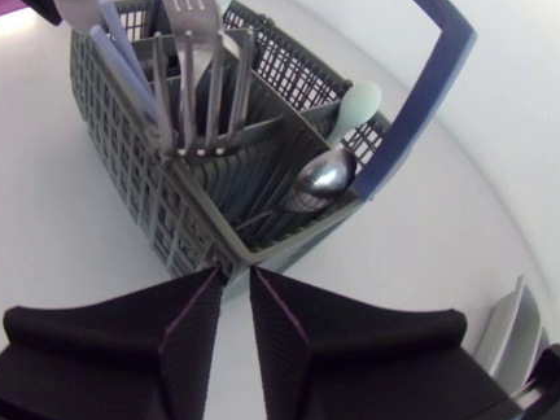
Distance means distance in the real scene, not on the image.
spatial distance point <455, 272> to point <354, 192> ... 28.3cm
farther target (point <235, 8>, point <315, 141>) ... Point <235, 8>
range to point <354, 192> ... 13.8cm
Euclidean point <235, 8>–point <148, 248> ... 22.2cm
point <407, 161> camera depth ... 40.7cm
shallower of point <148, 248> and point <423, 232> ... Point <148, 248>
